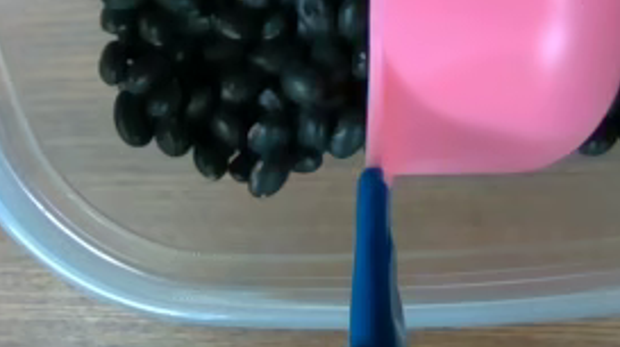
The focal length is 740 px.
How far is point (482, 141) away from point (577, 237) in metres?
0.097

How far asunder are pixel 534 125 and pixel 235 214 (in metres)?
0.118

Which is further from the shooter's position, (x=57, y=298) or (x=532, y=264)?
(x=57, y=298)

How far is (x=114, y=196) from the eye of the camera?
218mm

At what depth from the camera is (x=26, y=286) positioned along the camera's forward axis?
240mm

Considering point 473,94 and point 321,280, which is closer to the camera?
point 473,94

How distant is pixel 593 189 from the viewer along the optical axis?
0.189 m

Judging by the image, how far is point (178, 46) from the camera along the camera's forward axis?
0.149 metres

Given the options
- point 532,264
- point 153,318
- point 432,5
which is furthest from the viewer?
point 153,318

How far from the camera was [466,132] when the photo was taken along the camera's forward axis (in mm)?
112

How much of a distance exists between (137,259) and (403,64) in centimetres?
14.2

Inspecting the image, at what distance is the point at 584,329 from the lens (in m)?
0.209

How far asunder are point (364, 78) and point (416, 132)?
34 millimetres

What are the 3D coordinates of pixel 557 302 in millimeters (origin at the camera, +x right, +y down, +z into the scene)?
(42, 22, 121)

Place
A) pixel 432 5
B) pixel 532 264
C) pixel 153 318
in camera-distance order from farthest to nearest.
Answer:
pixel 153 318
pixel 532 264
pixel 432 5

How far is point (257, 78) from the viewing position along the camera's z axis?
150 mm

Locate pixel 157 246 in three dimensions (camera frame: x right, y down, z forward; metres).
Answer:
(-0.044, 0.021, 0.223)

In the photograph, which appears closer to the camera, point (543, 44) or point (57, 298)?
point (543, 44)

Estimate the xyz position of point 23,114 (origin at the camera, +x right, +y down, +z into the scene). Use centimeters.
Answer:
(-7.8, -1.7, 21.2)

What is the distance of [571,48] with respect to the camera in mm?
105

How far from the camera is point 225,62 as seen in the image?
0.490 feet
